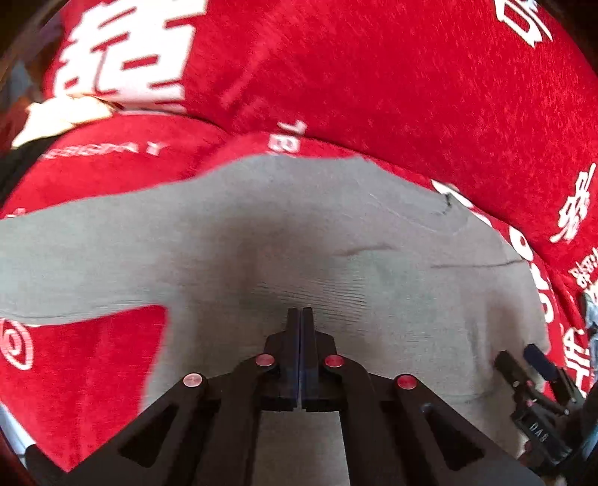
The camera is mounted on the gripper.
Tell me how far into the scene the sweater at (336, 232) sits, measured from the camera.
roughly 16.8 centimeters
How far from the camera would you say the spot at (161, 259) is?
roughly 13.3 centimeters
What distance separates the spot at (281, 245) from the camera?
roughly 15.3 centimeters
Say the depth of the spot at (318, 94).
roughly 19.1 centimeters
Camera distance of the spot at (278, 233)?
roughly 15.8 centimeters
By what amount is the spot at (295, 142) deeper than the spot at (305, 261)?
roughly 7.9 centimeters
